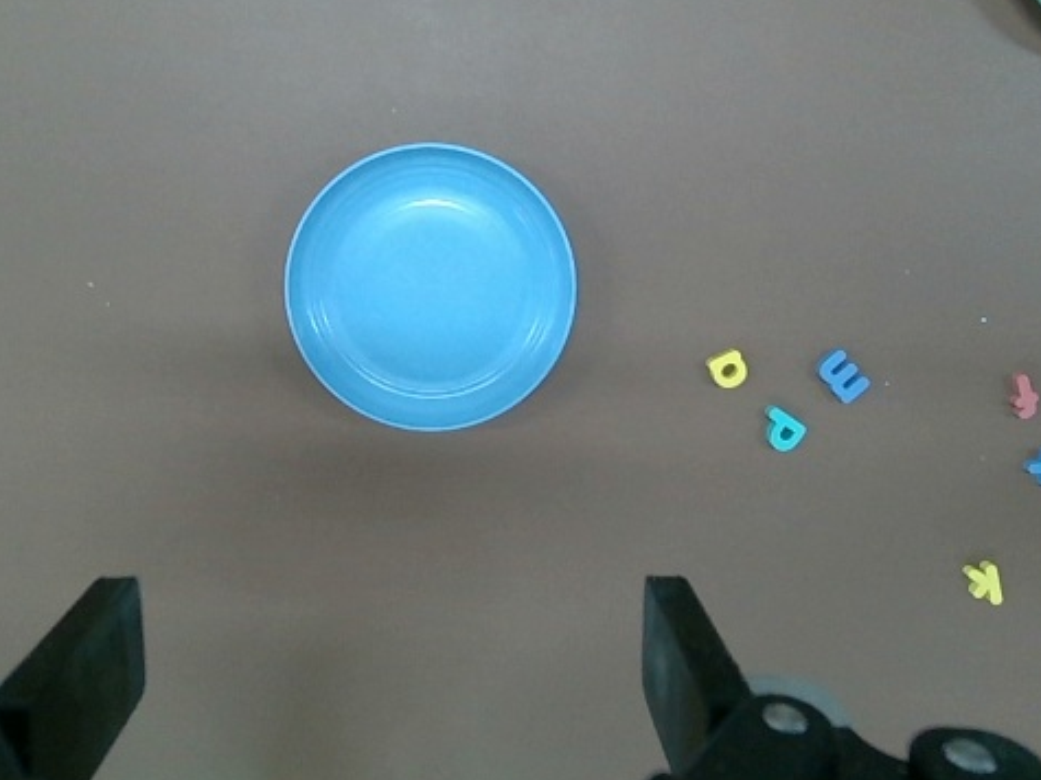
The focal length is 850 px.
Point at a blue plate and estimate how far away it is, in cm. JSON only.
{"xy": [430, 259], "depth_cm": 59.6}
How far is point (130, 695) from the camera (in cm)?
14.5
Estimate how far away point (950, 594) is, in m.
0.641
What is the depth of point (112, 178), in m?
0.587
